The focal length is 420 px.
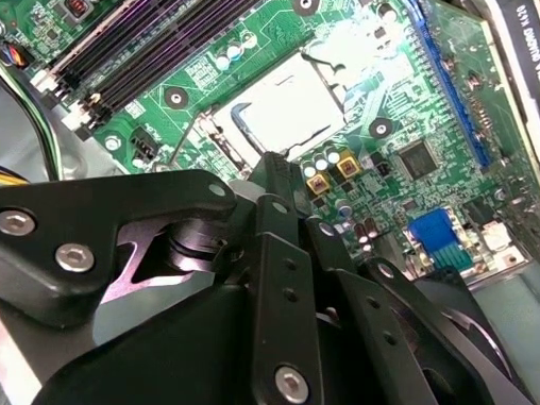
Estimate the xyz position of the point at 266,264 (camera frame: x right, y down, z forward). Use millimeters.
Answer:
(-1, 13, 88)

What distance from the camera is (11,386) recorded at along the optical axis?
0.067 m

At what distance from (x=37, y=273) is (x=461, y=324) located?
0.187 m

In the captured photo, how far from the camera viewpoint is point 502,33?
0.424ft

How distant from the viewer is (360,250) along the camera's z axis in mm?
273

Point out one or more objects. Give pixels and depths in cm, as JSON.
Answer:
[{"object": "cpu", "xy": [288, 100], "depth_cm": 20.7}, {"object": "expansion card", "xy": [533, 58], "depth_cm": 13.4}]

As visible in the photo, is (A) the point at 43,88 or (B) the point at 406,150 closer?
(A) the point at 43,88

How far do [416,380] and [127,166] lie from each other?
19.1 centimetres

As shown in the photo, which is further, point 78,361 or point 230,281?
point 230,281

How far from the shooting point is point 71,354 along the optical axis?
69 mm

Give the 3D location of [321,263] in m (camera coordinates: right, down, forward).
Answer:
(0.013, 0.016, 0.110)

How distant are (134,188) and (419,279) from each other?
16.6 centimetres

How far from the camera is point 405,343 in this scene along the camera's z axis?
0.087 metres

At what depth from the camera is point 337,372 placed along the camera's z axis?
0.263 feet

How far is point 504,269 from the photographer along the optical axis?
236mm

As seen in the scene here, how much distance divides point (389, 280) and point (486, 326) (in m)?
0.097

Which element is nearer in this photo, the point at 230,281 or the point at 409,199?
the point at 230,281

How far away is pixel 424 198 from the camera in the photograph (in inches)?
9.91
